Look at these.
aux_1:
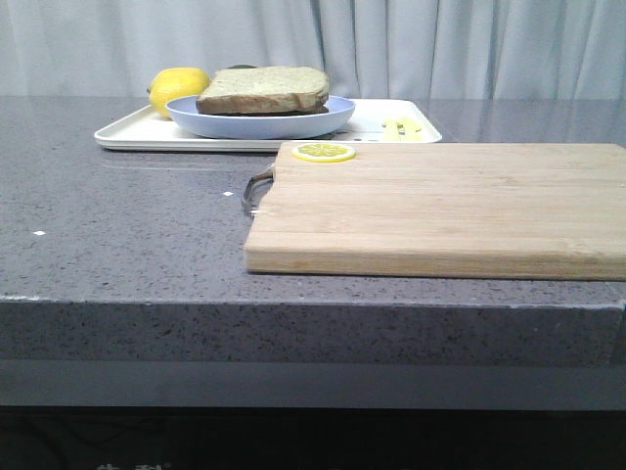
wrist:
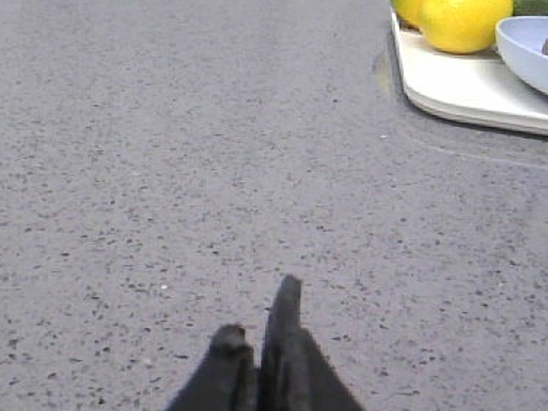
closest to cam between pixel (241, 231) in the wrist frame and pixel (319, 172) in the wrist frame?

Of pixel (241, 231) in the wrist frame and pixel (319, 172) in the wrist frame, the one in front from the camera's view is pixel (241, 231) in the wrist frame.

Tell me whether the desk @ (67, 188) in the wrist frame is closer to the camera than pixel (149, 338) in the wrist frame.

No.

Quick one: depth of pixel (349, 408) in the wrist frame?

The estimated depth of pixel (349, 408) in the wrist frame from the camera is 0.091 meters.

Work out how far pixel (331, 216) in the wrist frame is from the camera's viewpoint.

The scene depth at pixel (331, 216) in the wrist frame is 0.308 meters.

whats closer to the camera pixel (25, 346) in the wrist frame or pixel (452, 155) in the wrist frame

Of pixel (25, 346) in the wrist frame and pixel (452, 155) in the wrist frame, the lower depth value goes to pixel (25, 346) in the wrist frame.

